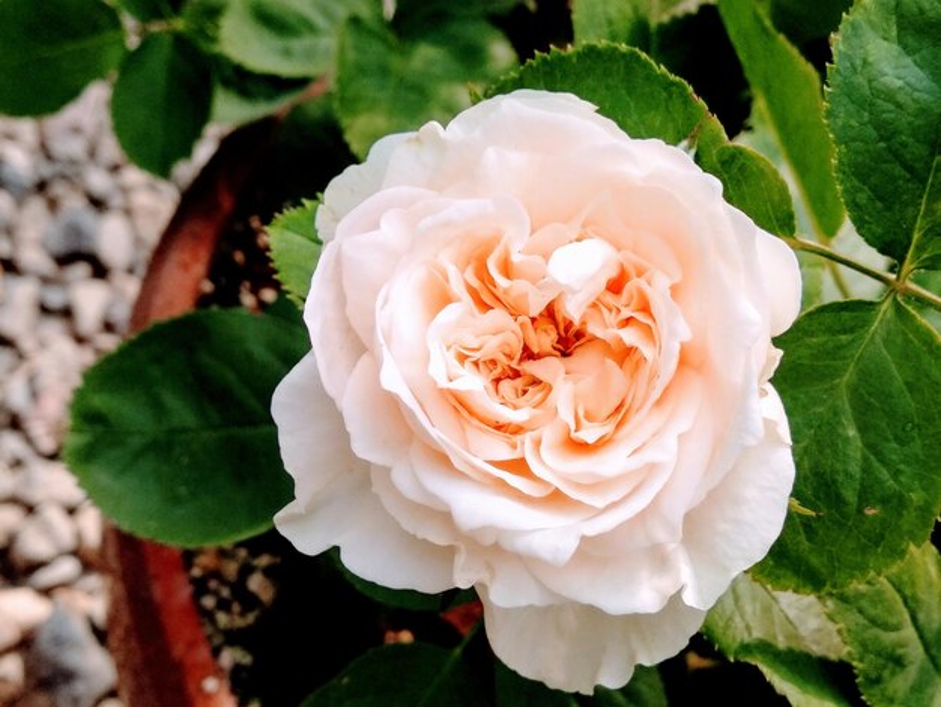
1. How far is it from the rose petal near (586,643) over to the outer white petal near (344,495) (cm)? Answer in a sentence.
The distance from the rose petal near (586,643) to the outer white petal near (344,495) is 4.6 centimetres.
